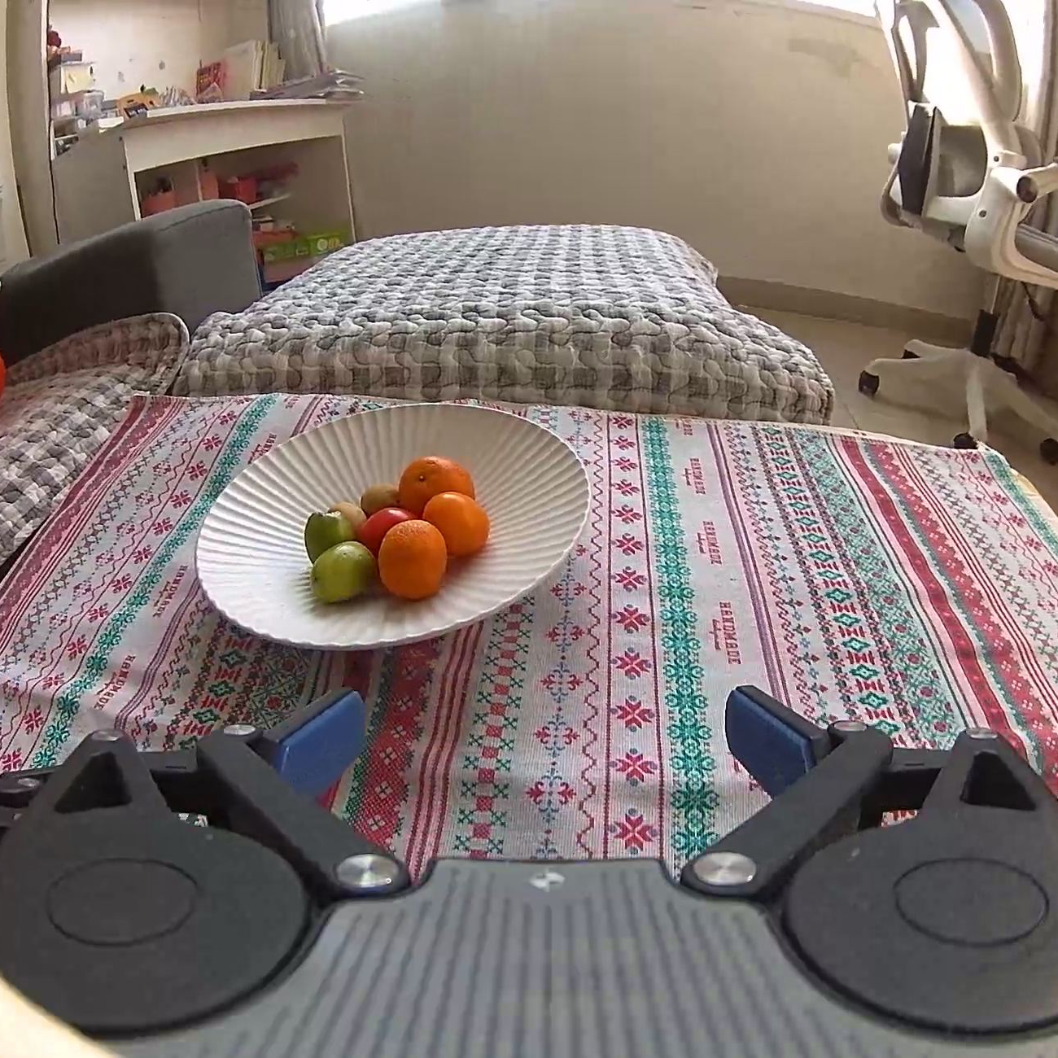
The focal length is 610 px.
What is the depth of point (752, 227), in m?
1.651
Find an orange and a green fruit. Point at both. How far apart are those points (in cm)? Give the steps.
Orange: pixel (411, 556), depth ≈ 27.0 cm
Green fruit: pixel (343, 570), depth ≈ 27.5 cm
Offset across the image ≈ 3.5 cm
Depth offset = 27.5 - 27.0 = 0.5 cm
Total distance = sqrt(offset across the image^2 + depth offset^2) = sqrt(3.5^2 + 0.5^2) = 3.5 cm
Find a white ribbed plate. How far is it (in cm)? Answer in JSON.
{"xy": [253, 567], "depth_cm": 29.1}
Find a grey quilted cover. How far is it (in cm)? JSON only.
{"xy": [565, 313], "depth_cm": 47.8}
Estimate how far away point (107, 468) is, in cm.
40.1
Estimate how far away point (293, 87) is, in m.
1.253
